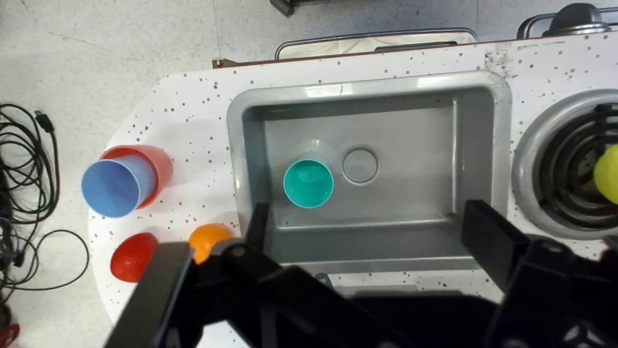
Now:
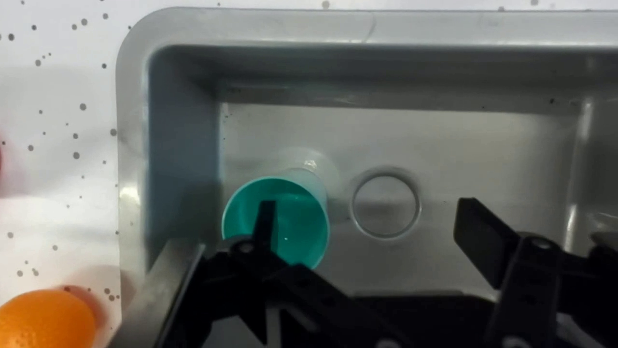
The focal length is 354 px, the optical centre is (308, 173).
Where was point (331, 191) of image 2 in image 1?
[330, 161]
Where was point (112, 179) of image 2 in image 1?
[229, 170]
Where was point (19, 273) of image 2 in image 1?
[186, 221]
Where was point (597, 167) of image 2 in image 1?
[461, 133]
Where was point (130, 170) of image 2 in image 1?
[237, 164]
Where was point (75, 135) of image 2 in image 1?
[208, 152]
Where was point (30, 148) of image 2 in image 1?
[186, 160]
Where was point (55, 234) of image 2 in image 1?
[203, 199]
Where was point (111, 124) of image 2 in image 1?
[226, 145]
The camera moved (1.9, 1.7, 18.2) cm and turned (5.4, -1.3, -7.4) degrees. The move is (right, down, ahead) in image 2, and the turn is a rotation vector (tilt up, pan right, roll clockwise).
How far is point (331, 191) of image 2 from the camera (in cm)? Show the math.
Match in image 1: (330, 161)
Lens distortion: small
Corrected for the turn = (330, 161) rotated by (-5.4, 1.3, 7.4) degrees = (337, 198)
Shift in y = 198 − 191 = 7 px, too small to triangulate
Depth by eye ≈ 21.5 cm
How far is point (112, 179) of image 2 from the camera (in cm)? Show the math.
Match in image 1: (229, 170)
Lens distortion: small
Corrected for the turn = (229, 170) rotated by (-5.4, 1.3, 7.4) degrees = (236, 194)
Shift in x = 236 − 112 = 124 px
Pixels from centre = 236 − 308 = -72 px
Depth = (focal length × move right − pixels from centre × move ahead) ÷ shift = (354 × 1.9 − (-72) × 18.2) ÷ 124 = (672.6 − (-1310.4)) ÷ 124 = 1983 ÷ 124 = 16.0 cm
